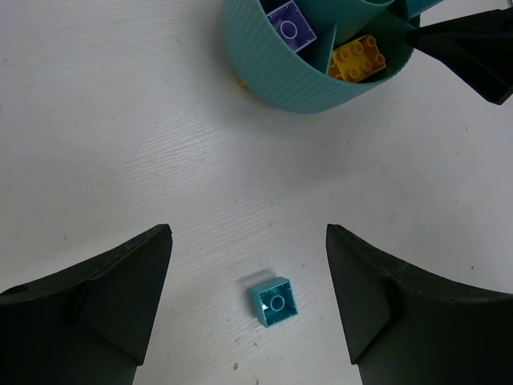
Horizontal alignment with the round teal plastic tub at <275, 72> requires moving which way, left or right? Right
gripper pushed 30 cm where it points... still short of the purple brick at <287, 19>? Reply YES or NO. NO
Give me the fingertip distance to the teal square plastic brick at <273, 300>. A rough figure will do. 15 cm
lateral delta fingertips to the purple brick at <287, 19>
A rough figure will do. Right 3 cm
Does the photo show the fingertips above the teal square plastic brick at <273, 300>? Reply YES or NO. YES
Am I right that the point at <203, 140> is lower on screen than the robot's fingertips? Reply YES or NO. NO
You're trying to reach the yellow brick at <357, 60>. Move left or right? Right
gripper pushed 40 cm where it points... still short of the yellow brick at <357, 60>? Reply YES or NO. NO
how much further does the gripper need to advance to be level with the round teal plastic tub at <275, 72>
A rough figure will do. 13 cm
